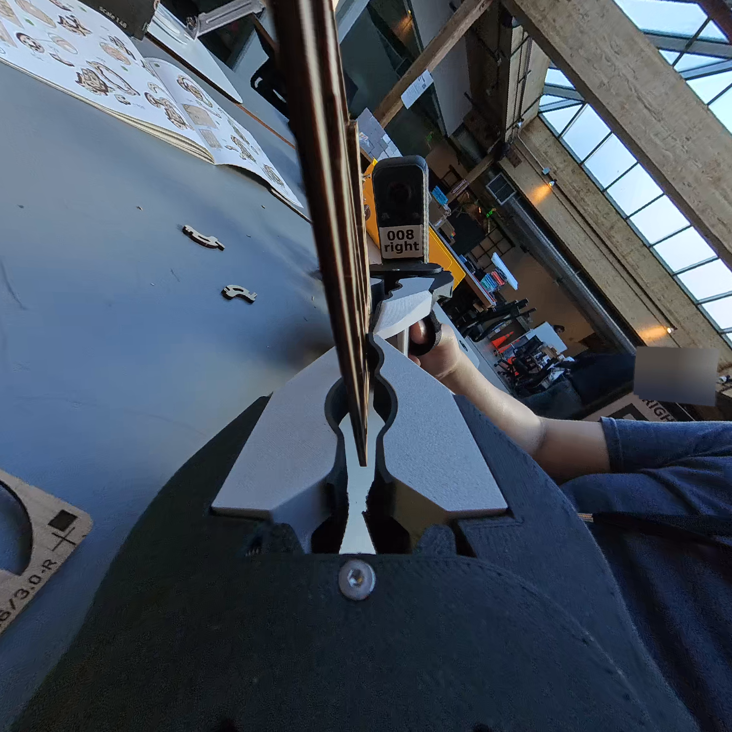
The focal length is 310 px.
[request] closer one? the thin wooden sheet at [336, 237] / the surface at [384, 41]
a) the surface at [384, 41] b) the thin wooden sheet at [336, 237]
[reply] b
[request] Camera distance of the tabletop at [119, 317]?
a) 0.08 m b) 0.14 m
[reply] b
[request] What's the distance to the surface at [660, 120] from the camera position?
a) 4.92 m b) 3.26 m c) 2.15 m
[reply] b
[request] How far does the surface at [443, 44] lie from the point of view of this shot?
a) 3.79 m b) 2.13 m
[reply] a
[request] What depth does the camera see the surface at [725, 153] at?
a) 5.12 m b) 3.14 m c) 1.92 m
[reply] b
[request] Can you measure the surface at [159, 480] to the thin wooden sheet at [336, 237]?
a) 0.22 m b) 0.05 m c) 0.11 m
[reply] c
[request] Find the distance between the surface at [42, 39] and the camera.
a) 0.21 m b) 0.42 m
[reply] a
